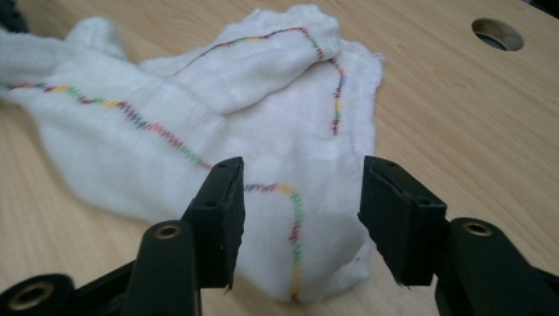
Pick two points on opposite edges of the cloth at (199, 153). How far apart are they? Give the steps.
Physical size ≈ 18.2 cm
Edges: (48, 153), (372, 153)
Apparent size = 372 − 48 = 324 px
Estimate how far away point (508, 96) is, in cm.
22.8
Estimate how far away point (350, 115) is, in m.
0.198
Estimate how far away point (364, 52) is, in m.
0.234
